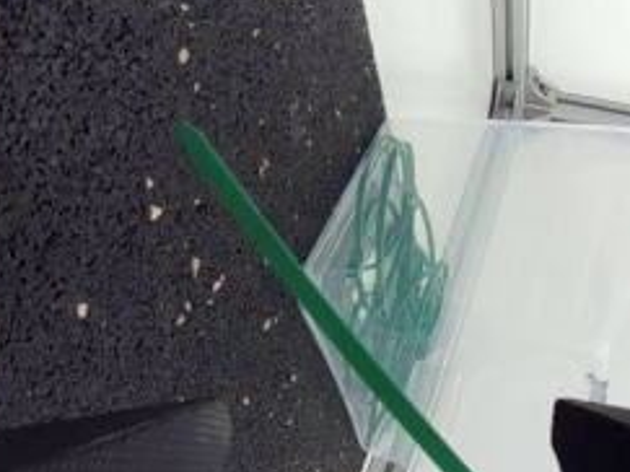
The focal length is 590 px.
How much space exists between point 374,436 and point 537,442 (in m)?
0.15

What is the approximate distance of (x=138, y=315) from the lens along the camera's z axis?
184 mm

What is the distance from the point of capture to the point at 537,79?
0.74 metres

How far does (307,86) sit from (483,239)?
0.353ft

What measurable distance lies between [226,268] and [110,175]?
0.08 metres

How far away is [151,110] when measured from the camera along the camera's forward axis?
171 millimetres

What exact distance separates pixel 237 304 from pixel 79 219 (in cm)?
9.8

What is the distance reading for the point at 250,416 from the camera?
0.877 feet

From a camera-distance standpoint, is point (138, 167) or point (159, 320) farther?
point (159, 320)

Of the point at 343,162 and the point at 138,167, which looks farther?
the point at 343,162

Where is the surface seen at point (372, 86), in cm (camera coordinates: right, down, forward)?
(3.1, -8.4, 32.2)

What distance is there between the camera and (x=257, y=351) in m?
0.26

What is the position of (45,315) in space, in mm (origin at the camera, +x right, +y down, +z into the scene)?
(-73, 20, 147)

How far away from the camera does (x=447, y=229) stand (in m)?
0.28

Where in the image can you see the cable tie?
(322, 302)

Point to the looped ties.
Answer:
[403, 250]

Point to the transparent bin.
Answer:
(566, 211)

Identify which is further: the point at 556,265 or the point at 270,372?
the point at 270,372

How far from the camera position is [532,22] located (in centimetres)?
67.8

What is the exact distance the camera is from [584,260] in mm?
243
